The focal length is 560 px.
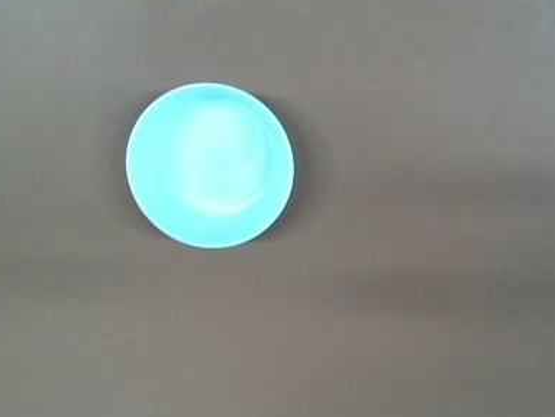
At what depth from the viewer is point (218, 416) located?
511 millimetres

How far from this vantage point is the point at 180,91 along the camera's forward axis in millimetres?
404

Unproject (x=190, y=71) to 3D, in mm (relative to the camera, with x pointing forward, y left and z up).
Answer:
(437, 65, 103)

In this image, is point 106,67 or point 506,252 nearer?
point 106,67

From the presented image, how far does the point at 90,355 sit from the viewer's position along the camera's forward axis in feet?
1.63

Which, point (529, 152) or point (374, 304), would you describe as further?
point (374, 304)

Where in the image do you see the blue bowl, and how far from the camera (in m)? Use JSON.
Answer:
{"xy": [210, 165], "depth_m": 0.451}

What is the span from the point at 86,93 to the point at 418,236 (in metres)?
0.29

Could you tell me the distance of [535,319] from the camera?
1.578 ft

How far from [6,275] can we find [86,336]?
83 mm

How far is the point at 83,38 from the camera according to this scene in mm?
432

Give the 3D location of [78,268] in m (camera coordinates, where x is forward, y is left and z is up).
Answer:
(0.477, 0.165, -0.051)

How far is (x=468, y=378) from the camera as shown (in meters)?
0.50

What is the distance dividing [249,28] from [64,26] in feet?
0.45

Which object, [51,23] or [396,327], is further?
[396,327]

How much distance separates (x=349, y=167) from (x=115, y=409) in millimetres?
305

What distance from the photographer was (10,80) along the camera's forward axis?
0.44 meters

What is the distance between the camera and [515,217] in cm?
45.9
